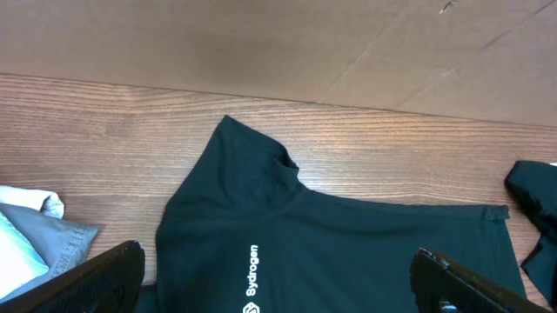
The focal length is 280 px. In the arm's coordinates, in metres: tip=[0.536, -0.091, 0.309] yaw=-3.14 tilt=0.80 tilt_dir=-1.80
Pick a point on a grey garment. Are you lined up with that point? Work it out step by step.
Grey garment: at (61, 238)
Where the gripper would land if lowered vertically: (223, 251)
Gap right in the image ≈ -0.178 m
Gap up in the image ≈ 0.010 m
Image right, in the arm's axes = (cos(yaw), sin(yaw)) = (cos(-3.14), sin(-3.14)) = (-1.000, -0.002)
Image up, in the arm's axes = (-sin(yaw), cos(yaw)) = (0.002, -1.000)
Move = gap right × image right + gap up × image up = -0.178 × (-1.000, -0.002) + 0.010 × (0.002, -1.000) = (0.178, -0.010) m
New position = tip + move = (0.536, -0.091) + (0.178, -0.010) = (0.714, -0.101) m
Length of the move = √(0.178² + (-0.010)²) = 0.178 m
Lined up (within 0.02 m)? 0.178 ≥ 0.02, so no
